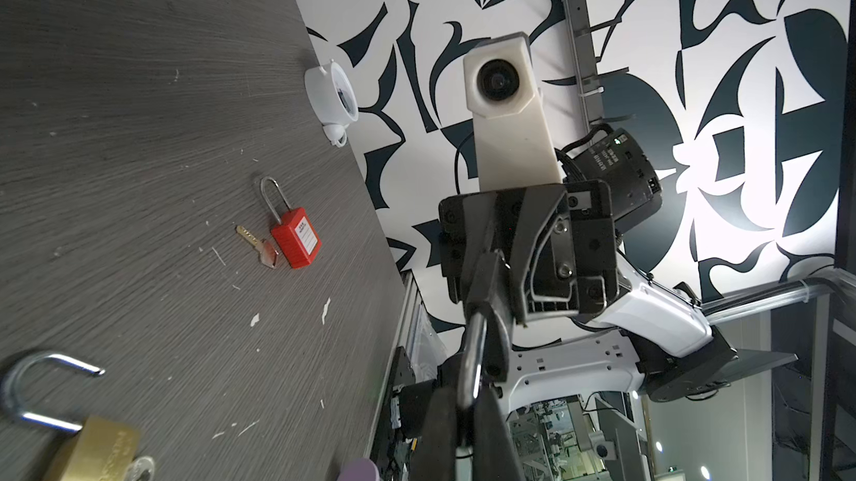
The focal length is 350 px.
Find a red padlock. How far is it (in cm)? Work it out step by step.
Pixel: (297, 239)
Edges: (271, 229), (305, 211)
Span in the image = √((305 − 271)² + (229 − 211)²) = 38 px
Real span ≈ 3.7 cm
Depth = focal length × real span ÷ span in the image = 350 × 3.7 ÷ 38 = 34.1 cm
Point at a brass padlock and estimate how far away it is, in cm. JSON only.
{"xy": [86, 475], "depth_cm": 15.2}
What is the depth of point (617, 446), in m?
0.777
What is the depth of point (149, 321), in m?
0.203
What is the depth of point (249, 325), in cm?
27.7
